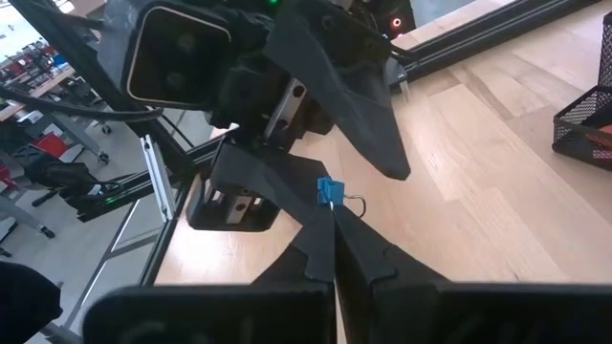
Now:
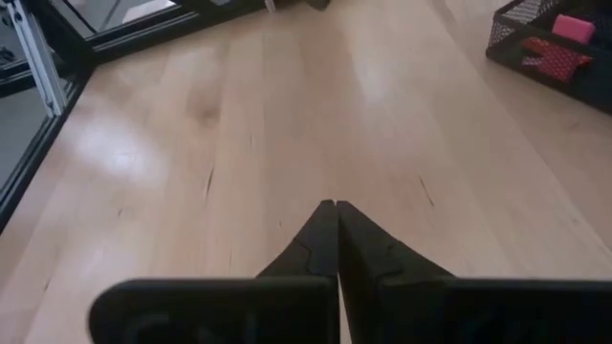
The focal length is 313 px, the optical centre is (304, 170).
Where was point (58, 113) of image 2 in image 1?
[170, 218]
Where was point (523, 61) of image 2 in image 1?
[594, 154]
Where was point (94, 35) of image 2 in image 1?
[192, 149]
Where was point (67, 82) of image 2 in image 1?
[176, 191]
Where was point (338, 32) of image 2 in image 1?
[403, 133]
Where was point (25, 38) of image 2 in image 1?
[149, 162]
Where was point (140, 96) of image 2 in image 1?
hidden
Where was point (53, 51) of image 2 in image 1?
[165, 166]
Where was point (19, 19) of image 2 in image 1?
[147, 148]
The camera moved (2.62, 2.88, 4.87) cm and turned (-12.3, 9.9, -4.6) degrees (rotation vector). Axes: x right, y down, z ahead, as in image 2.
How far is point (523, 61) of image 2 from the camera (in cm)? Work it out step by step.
Match in image 1: (594, 154)
Lens distortion: small
Without the rotation = (594, 154) rotated by (12.3, -9.9, 4.6) degrees = (515, 111)
Shift in y = 111 - 61 = 50 px
Pixels from centre = 111 - 170 = -59 px
Depth = (focal length * move down - pixels from centre * move ahead) / shift = (313 * 2.88 - (-59) * 4.87) / 50 = (901.44 - (-287.33)) / 50 = 1188.77 / 50 = 23.8 cm
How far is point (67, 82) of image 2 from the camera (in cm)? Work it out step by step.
Match in image 1: (176, 191)
Lens distortion: small
Without the rotation = (176, 191) rotated by (12.3, -9.9, 4.6) degrees = (106, 108)
Shift in x = 106 - 67 = 39 px
Pixels from centre = 106 - 304 = -198 px
Depth = (focal length * move right - pixels from centre * move ahead) / shift = (313 * 2.62 - (-198) * 4.87) / 39 = (820.06 - (-964.26)) / 39 = 1784.32 / 39 = 45.8 cm
